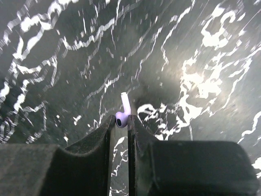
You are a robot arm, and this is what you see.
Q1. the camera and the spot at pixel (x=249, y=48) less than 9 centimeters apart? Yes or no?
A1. No

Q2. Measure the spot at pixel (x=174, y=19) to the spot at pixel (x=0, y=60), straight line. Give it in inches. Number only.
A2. 10.5

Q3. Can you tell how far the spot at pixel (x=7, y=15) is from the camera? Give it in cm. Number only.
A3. 24.4

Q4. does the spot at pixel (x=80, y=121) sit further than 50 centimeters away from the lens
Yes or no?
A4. No

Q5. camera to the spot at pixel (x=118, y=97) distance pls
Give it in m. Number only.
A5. 0.207

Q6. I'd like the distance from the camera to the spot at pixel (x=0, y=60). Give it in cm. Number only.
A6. 25.3

